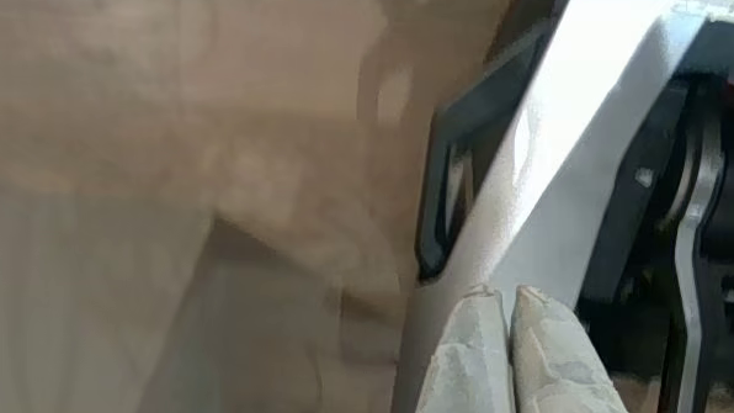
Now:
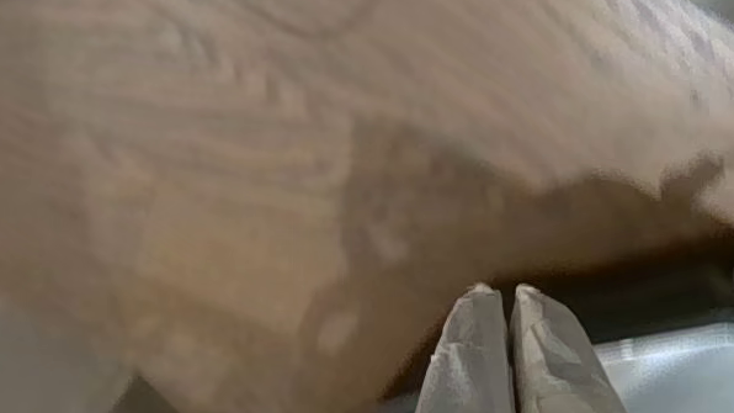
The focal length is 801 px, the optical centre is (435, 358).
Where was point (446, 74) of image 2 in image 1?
out of view
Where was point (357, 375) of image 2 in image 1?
[426, 140]
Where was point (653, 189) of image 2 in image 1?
out of view
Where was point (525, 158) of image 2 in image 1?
out of view
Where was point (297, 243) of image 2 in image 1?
[331, 10]
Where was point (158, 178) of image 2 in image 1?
out of view
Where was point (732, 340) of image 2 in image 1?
out of view
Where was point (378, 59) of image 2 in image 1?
out of view
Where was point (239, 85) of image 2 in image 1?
out of view
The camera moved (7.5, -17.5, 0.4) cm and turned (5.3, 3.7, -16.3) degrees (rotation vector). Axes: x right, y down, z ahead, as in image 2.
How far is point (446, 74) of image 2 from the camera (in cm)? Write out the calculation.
Match in image 1: out of view, so can't triangulate
Estimated depth ≈ 68.0 cm
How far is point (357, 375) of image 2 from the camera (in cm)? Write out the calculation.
Match in image 1: (426, 140)
Lens distortion: small
With the camera's turn undone = (426, 140) rotated by (-5.3, -3.7, 16.3) degrees = (426, 216)
Disparity in y = 216 - 375 = -159 px
Pixels from centre = 216 - 358 = -142 px
Depth = (focal length * move down - pixels from centre * move ahead) / disparity = (801 * (-17.5) - (-142) * 0.4) / (-159) = (-14017.5 - (-56.8)) / (-159) = -13960.7 / (-159) = 87.8 cm
